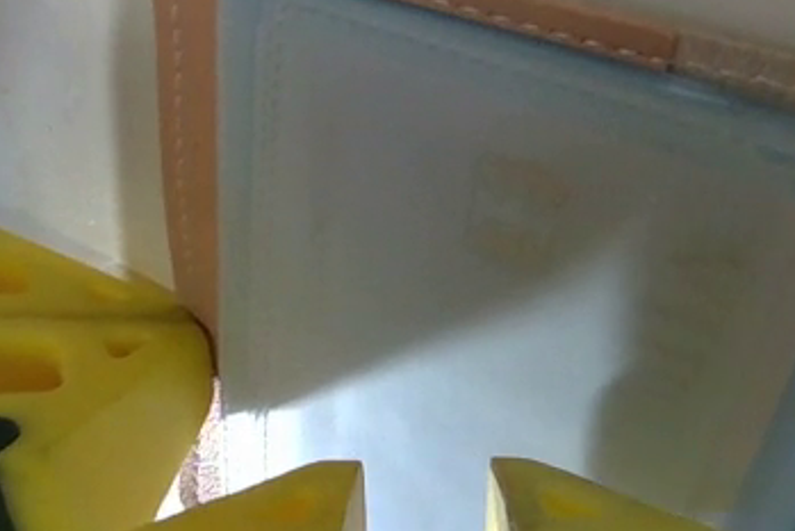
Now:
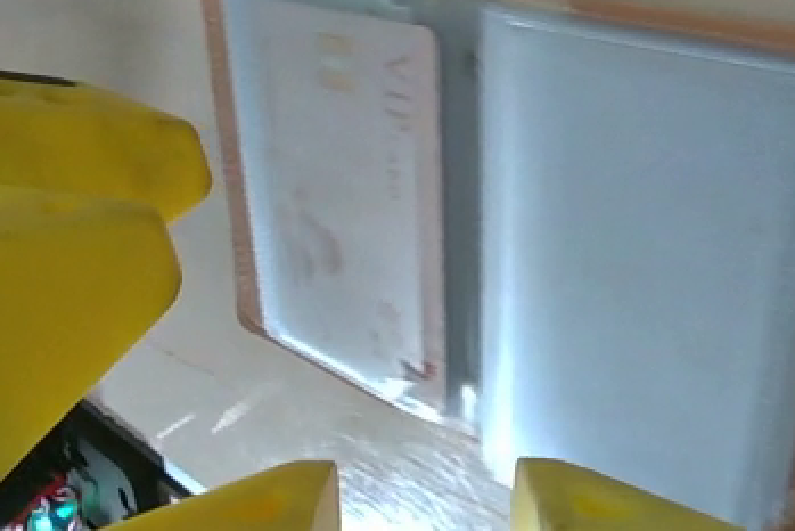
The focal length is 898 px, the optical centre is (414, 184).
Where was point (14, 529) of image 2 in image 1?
out of view
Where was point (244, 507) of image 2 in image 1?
on the gripper
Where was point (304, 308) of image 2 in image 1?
out of view
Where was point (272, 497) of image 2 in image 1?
on the gripper
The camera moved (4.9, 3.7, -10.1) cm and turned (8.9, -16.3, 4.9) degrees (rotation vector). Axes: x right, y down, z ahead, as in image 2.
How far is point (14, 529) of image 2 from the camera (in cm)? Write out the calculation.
In image 1: out of view, so can't triangulate
Depth by eye ~ 40.0 cm
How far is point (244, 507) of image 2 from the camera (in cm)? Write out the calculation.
In image 1: it moves with the camera, so can't triangulate
Depth by eye ~ 7.9 cm
